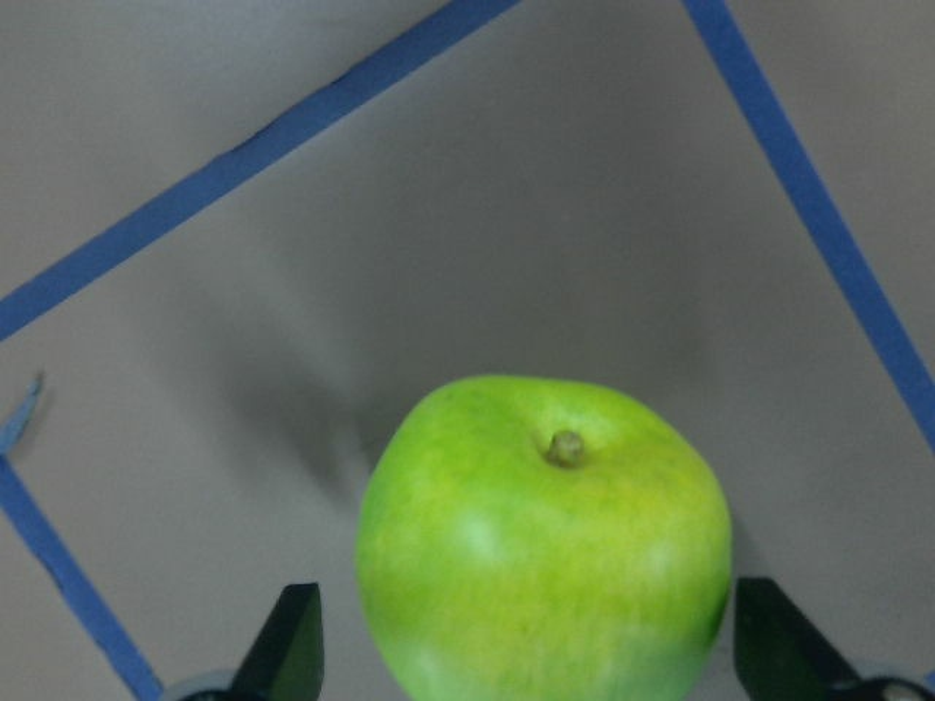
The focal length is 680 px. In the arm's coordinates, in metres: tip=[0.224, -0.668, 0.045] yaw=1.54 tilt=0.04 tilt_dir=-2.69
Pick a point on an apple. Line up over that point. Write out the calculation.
Apple: at (544, 554)
Spot straight below the gripper: (523, 596)
Gap right in the picture: about 0.003 m
Gap up in the picture: about 0.017 m
Picture right, in the arm's axes = (cos(yaw), sin(yaw)) = (cos(1.54), sin(1.54)) = (0.031, 1.000)
Picture up, in the arm's axes = (-sin(yaw), cos(yaw)) = (-1.000, 0.031)
Move = gap right * picture right + gap up * picture up = 0.003 * (0.031, 1.000) + 0.017 * (-1.000, 0.031) = (-0.017, 0.004) m
Target = tip + move = (0.224, -0.668) + (-0.017, 0.004) = (0.207, -0.664) m
Distance to move = sqrt((-0.017)^2 + 0.004^2) = 0.017 m
Lined up before moving (within 0.02 m)? 0.017 < 0.02, so yes
